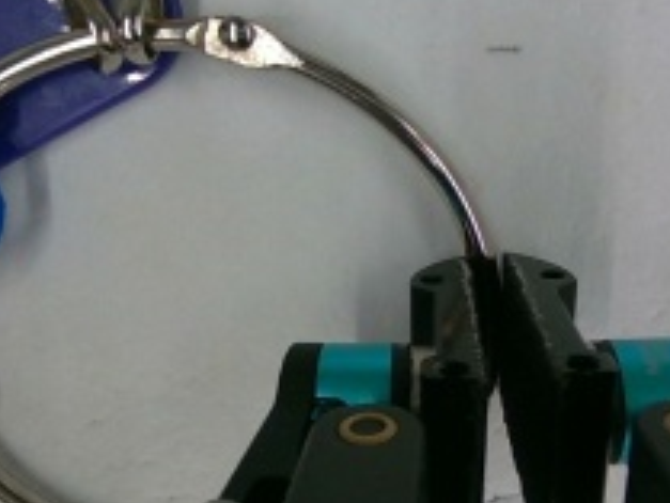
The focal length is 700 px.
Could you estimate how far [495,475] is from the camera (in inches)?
4.23

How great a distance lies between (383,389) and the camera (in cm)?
7.7

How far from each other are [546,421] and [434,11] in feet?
0.19

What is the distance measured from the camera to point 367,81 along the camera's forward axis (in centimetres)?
10.0

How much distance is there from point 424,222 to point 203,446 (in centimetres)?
5.0

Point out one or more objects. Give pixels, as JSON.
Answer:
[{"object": "key ring", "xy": [402, 123]}]

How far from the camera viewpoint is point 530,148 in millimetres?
100

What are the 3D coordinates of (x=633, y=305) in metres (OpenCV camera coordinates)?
(0.046, 0.008, 0.103)

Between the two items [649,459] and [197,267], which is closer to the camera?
[649,459]

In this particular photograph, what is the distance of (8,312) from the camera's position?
110mm

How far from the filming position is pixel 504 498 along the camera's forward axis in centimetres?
11.0

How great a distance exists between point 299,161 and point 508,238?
0.03 metres

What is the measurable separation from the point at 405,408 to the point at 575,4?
6.3cm

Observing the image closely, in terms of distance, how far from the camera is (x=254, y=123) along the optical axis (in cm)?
10.2

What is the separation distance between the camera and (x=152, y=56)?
0.316ft

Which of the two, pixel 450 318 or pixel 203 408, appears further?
pixel 203 408

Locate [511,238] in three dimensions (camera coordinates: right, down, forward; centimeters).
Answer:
(2.7, -0.2, 10.2)
